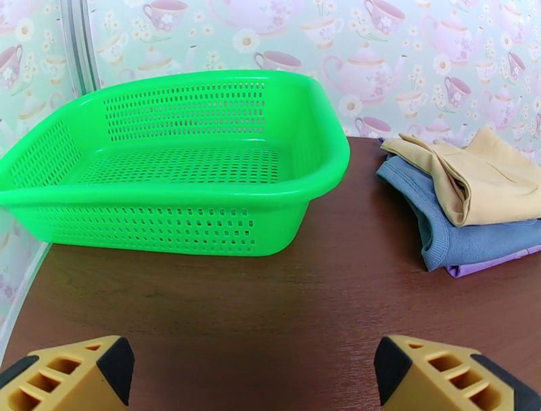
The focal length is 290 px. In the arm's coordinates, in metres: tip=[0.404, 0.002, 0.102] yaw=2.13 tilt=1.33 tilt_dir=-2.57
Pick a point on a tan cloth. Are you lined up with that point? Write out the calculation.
Tan cloth: at (481, 200)
Spot straight below the gripper: (265, 401)
Gap right in the picture ≈ 0.188 m
Gap up in the picture ≈ 0.106 m
Picture right, in the arm's axes = (cos(yaw), sin(yaw)) = (cos(2.13), sin(2.13)) = (-0.531, 0.848)
Picture up, in the arm's axes = (-sin(yaw), cos(yaw)) = (-0.848, -0.531)
Move = gap right · picture right + gap up · picture up = 0.188 · (-0.531, 0.848) + 0.106 · (-0.848, -0.531) = (-0.190, 0.103) m
New position = tip + move = (0.404, 0.002) + (-0.190, 0.103) = (0.214, 0.105) m
Length of the move = √((-0.190)² + 0.103²) = 0.216 m
Lined up (within 0.02 m)? 0.216 ≥ 0.02, so no
